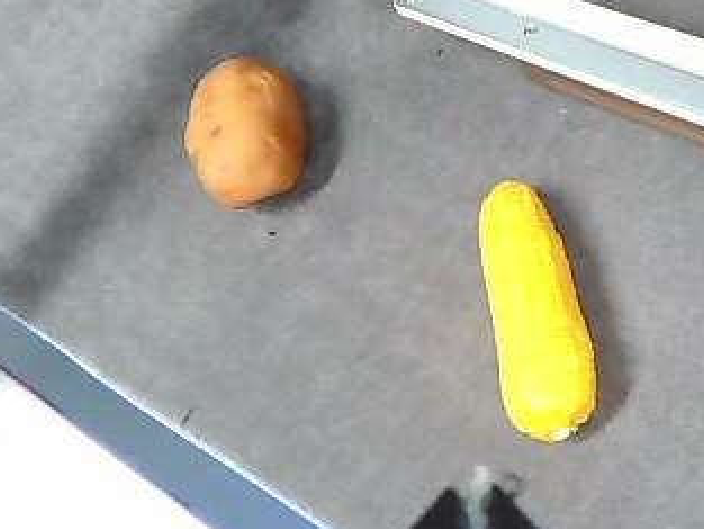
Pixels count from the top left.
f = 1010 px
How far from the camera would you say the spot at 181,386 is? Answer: Close to 22.3 in.
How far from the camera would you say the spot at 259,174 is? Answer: Close to 22.0 in.
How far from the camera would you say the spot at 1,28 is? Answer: Close to 30.3 in.
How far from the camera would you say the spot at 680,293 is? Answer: Close to 18.4 in.
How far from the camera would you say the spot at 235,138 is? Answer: Close to 21.8 in.
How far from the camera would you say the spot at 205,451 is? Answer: Close to 21.5 in.
